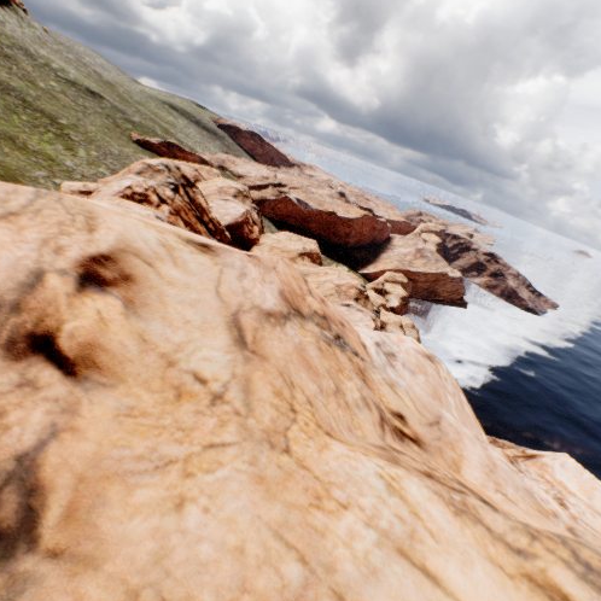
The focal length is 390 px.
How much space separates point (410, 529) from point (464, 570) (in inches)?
30.7

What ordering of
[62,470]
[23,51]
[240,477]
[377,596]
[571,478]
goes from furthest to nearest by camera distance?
1. [23,51]
2. [571,478]
3. [240,477]
4. [377,596]
5. [62,470]

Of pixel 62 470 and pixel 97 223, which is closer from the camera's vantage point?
pixel 62 470

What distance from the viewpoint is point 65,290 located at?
547 centimetres

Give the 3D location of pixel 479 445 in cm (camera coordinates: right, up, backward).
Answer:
(522, -422, -1109)

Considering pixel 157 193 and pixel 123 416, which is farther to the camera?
pixel 157 193

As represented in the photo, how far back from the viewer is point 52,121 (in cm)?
5146

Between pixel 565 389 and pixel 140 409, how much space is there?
3109 inches

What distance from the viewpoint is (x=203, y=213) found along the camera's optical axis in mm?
48482

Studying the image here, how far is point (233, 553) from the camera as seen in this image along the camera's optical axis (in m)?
3.94

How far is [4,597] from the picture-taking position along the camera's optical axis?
9.38 feet

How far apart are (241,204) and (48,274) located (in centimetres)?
5487

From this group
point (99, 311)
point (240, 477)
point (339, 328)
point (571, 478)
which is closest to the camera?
point (240, 477)

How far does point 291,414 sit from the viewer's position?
6.24 m

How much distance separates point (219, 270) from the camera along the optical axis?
7.85m

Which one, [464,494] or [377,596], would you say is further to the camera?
[464,494]

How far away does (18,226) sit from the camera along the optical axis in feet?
18.9

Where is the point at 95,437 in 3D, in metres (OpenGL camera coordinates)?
(-2.17, -1.46, -4.20)

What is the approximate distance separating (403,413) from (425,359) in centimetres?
602

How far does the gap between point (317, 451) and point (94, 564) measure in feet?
10.6

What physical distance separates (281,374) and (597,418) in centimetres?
7354

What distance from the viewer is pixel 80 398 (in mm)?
4478

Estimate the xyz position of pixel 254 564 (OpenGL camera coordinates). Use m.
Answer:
(-0.46, -2.65, -3.93)
